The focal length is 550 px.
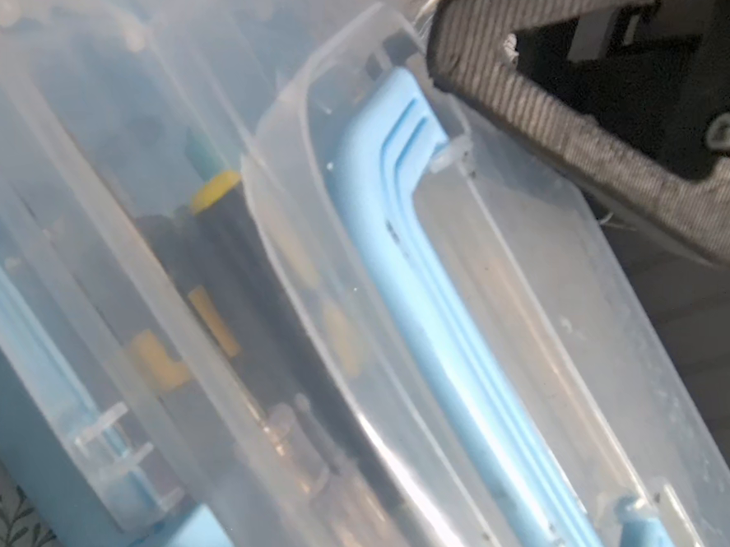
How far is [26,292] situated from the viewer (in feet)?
0.313

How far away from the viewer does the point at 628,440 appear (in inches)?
5.84

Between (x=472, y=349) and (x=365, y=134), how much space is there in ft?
0.124

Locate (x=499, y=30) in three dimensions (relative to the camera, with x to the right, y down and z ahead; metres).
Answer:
(0.027, -0.047, 0.128)

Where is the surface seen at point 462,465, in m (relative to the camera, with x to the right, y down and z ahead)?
(0.015, 0.028, 0.088)

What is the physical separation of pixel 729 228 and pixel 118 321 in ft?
0.420

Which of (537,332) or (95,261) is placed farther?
(537,332)

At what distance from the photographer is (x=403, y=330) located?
8.8 cm

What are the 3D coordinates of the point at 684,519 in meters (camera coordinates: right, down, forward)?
(0.081, 0.060, 0.154)

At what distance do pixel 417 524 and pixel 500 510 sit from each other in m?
0.016

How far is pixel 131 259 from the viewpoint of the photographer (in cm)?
8.8

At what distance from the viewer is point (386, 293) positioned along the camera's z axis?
88 mm

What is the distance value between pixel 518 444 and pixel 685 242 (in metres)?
0.067

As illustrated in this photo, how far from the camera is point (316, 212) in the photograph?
0.087m

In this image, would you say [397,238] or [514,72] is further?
[514,72]

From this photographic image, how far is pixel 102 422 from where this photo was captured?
0.095 m

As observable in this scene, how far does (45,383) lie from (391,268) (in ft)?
0.218

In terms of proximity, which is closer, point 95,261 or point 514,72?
point 95,261

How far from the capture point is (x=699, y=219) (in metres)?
0.135

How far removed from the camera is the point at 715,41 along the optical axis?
137 mm
